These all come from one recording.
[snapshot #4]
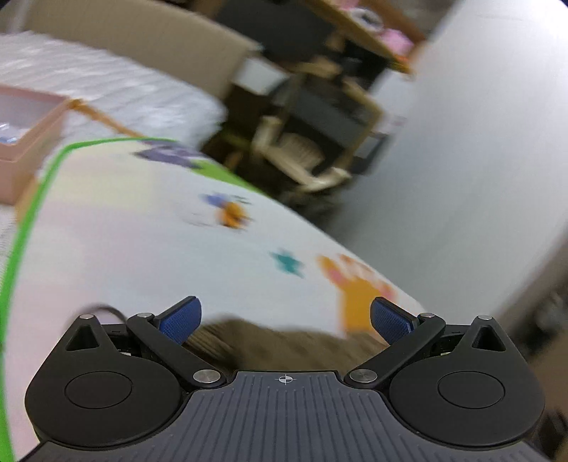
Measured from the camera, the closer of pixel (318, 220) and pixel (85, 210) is pixel (85, 210).
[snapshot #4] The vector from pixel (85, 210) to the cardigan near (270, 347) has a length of 22.3 cm.
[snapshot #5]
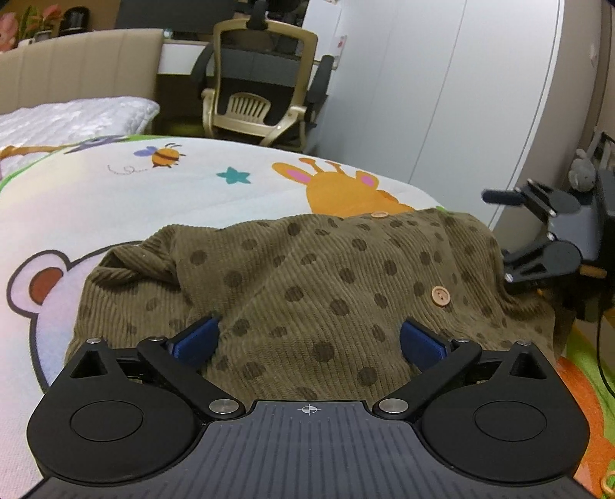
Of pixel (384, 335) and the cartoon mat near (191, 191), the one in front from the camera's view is pixel (384, 335).
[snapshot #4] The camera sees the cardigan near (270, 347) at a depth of 20.4 cm.
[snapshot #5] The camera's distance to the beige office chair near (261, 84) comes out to 115.0 cm.
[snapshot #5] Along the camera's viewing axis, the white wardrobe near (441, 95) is 82.5 cm out.
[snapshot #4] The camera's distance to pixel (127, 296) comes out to 18.4 cm.
